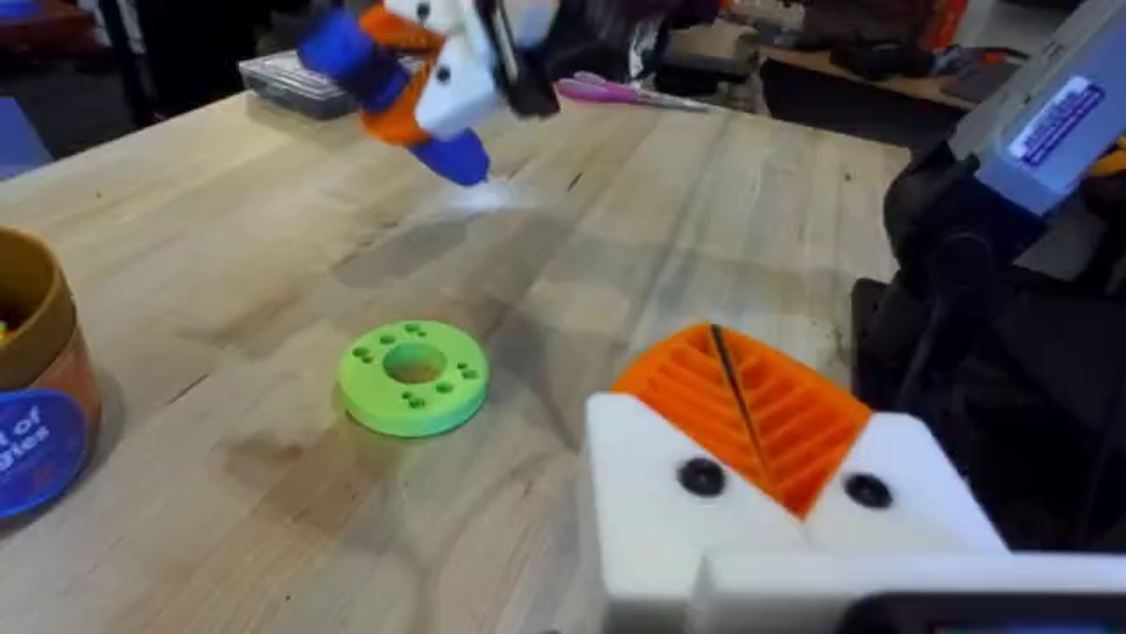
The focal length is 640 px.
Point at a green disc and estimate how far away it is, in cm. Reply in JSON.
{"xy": [412, 367], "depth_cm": 40.6}
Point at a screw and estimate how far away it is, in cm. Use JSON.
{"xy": [701, 476], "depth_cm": 11.5}
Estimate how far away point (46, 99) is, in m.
2.73
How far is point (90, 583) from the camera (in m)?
0.28
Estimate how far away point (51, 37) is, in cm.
307.4
